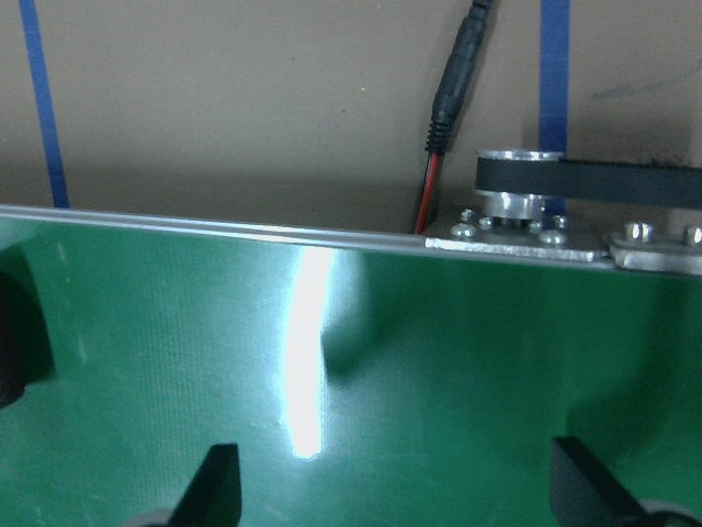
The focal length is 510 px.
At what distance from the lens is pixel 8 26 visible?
0.831 feet

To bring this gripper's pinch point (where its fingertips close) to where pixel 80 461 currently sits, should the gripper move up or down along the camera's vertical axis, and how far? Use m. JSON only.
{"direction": "down", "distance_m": 0.025}

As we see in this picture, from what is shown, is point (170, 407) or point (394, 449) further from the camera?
point (170, 407)

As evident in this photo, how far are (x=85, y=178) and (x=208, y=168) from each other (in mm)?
73

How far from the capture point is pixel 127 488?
20.7 cm

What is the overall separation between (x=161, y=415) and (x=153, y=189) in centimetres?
11.2

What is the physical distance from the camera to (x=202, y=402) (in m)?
0.184

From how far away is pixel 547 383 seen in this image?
14.4 cm

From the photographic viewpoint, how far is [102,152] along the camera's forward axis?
0.252 m

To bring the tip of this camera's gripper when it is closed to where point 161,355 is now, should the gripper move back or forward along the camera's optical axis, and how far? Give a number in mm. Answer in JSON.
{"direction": "forward", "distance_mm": 25}

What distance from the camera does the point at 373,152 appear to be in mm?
212

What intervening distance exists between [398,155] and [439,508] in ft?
0.434

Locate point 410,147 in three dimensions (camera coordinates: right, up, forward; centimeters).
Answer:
(2.2, 4.6, 20.7)

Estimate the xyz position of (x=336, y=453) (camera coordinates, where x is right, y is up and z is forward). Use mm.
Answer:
(-7, -66, 171)

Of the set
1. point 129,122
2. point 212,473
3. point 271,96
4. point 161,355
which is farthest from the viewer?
point 129,122

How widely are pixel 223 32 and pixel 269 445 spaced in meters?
0.172

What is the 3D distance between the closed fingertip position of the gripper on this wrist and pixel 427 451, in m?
0.011

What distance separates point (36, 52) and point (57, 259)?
0.424ft

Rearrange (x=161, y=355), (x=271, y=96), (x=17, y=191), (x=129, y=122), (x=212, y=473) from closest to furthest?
(x=212, y=473), (x=161, y=355), (x=271, y=96), (x=129, y=122), (x=17, y=191)

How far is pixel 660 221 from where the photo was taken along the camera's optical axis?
0.608 feet

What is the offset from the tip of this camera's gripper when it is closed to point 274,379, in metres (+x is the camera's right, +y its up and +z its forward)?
(-0.039, 0.020, 0.012)

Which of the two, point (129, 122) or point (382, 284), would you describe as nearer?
point (382, 284)

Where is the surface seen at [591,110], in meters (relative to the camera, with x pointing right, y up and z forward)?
(0.086, 0.055, 0.185)

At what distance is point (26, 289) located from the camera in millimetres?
198

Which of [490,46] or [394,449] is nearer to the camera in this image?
[394,449]

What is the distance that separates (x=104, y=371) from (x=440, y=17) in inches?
7.38

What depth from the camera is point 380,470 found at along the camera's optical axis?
6.60 inches
